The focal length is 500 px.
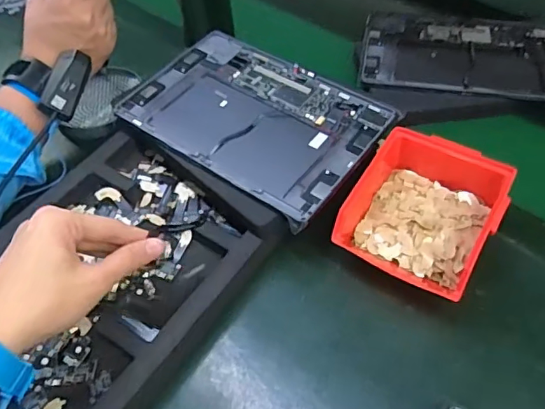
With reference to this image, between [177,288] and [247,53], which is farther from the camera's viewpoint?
[247,53]

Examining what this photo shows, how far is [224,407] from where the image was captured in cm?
40.4

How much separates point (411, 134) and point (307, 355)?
0.740 ft

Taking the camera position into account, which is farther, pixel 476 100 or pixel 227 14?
pixel 227 14

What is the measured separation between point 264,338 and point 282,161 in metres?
0.164

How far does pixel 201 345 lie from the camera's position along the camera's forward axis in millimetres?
430

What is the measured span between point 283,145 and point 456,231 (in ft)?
0.604

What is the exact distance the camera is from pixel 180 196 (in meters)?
0.514

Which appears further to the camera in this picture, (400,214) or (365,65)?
(365,65)

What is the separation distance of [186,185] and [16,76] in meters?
0.206

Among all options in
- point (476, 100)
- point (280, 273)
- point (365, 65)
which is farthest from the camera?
point (365, 65)

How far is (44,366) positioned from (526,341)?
1.285 feet

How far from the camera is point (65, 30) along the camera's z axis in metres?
0.531

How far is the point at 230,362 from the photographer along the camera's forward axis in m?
0.426

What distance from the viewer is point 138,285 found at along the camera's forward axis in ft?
1.511

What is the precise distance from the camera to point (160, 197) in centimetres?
52.0

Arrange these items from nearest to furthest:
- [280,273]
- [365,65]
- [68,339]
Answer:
[68,339] → [280,273] → [365,65]

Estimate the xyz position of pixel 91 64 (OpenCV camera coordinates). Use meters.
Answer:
(-0.197, -0.154, 0.554)

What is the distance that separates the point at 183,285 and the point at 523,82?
45.4 centimetres

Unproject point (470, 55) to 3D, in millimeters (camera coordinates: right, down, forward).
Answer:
(255, -192, 618)

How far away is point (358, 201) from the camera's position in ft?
1.486

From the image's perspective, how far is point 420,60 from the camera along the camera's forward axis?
61.9cm

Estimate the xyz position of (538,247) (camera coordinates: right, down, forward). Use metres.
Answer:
(0.252, 0.040, 0.457)
